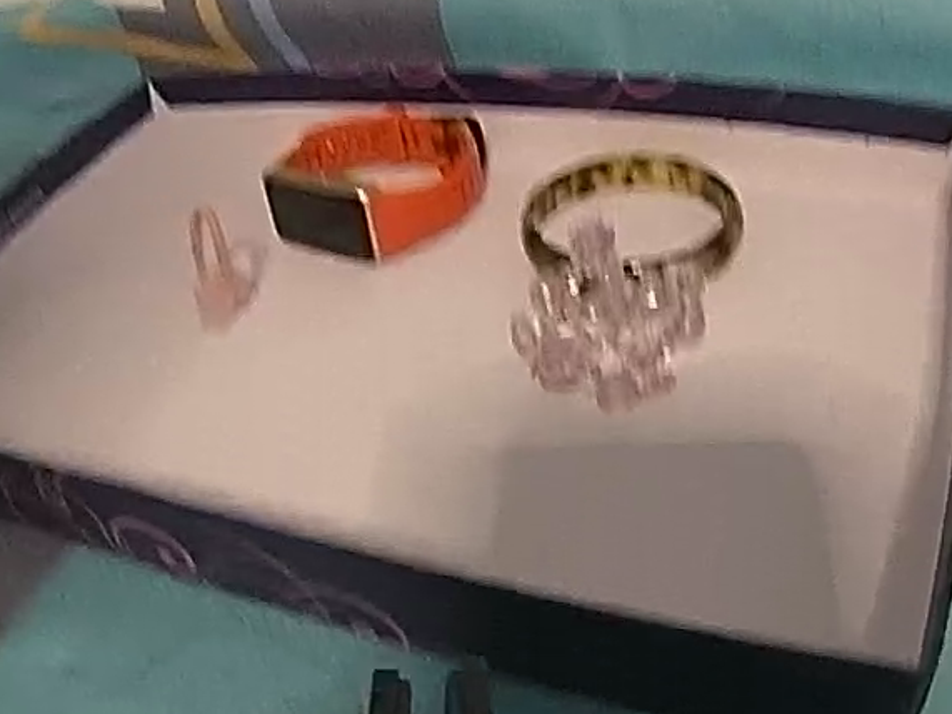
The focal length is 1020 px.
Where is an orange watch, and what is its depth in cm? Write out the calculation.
Location: (322, 201)
Edge pixels: (270, 212), (485, 158)
Span in pixels = sqrt((485 - 270)^2 + (212 - 158)^2) = 222 px
Physical span: about 6.6 cm
Distance from the camera = focal length * physical span / span in pixels = 1020 * 6.6 / 222 = 30.3 cm
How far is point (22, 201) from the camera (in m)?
0.331
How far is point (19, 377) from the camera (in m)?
0.292
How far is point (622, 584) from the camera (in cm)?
19.8
